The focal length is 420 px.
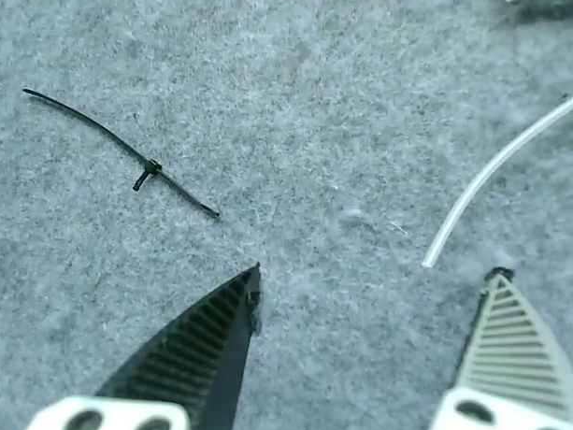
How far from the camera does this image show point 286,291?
0.150m

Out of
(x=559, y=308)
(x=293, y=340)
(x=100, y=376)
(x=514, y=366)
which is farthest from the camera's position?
(x=100, y=376)

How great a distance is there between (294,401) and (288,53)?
0.124 m

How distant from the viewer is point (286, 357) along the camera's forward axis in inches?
5.85

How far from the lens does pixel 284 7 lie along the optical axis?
6.18 inches

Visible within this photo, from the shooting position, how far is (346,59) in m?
0.149

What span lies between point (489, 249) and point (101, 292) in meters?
0.145

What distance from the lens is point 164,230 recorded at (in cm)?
16.5

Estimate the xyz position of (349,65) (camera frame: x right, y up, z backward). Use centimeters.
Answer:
(2.2, 5.2, -14.9)

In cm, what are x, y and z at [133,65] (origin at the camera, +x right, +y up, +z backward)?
(-6.3, 6.1, -17.3)

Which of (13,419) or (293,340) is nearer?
(293,340)

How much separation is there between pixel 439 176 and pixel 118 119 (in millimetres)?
127

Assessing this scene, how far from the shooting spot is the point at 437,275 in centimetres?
13.7

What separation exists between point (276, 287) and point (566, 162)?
0.100 meters

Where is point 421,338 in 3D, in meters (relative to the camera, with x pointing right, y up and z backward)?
(0.043, -0.040, -0.137)

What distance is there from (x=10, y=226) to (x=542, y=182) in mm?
208

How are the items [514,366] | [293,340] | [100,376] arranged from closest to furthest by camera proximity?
[514,366], [293,340], [100,376]

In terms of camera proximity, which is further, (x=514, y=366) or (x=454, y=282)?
(x=454, y=282)

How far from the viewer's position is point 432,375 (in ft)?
0.445

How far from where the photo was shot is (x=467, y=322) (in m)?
0.134

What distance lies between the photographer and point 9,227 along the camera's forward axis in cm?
18.6

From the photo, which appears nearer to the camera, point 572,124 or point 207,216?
point 572,124

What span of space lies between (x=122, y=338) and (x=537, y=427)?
145 mm
